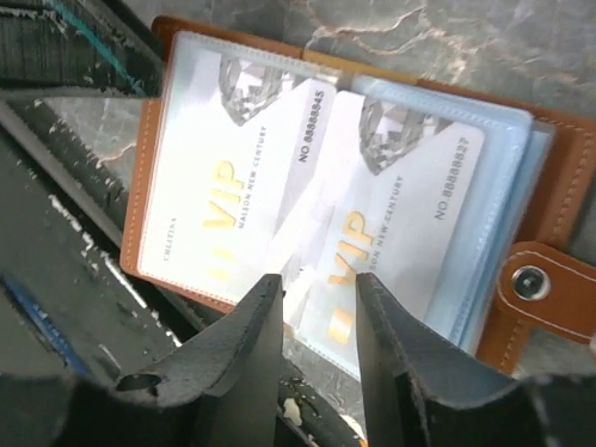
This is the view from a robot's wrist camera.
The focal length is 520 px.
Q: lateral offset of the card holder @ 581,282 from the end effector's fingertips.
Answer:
7.2 centimeters right.
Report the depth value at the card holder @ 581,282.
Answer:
Roughly 14.1 centimeters.
